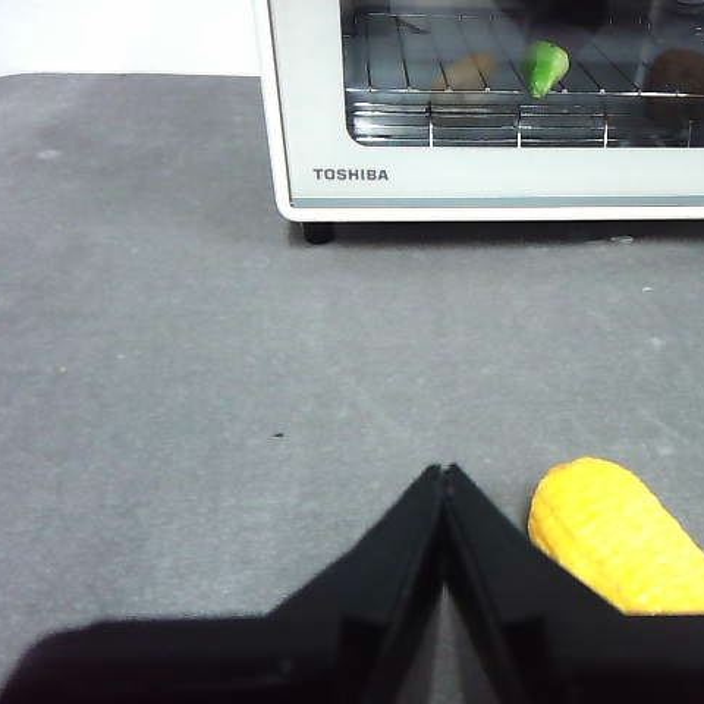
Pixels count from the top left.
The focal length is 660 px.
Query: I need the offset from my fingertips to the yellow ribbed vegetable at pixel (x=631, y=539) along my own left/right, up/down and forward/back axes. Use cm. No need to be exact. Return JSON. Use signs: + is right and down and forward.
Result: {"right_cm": 6, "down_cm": 5, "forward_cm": 6}
